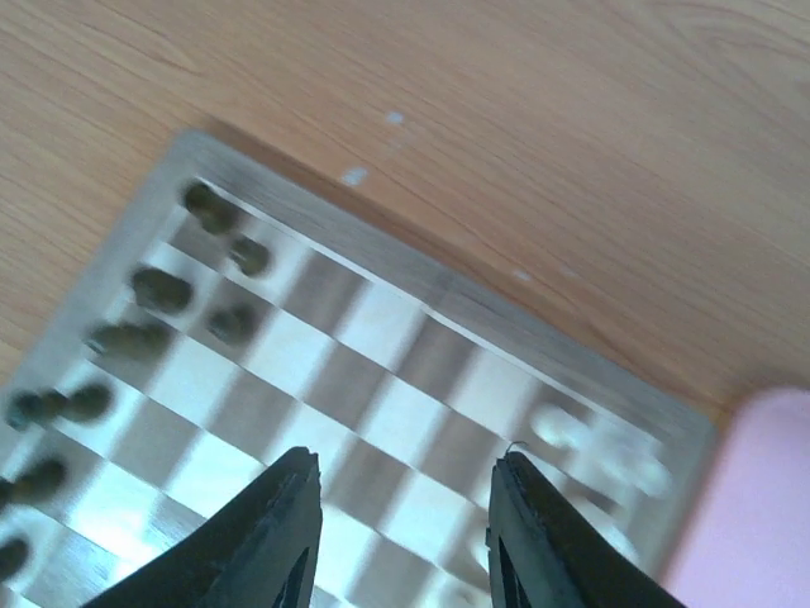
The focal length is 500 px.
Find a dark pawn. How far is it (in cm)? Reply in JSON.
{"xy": [218, 215], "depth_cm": 20.9}
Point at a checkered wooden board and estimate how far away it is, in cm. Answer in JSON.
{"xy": [352, 373], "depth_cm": 21.9}
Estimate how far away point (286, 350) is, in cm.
21.9
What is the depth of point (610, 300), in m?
0.26
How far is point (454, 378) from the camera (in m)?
0.22
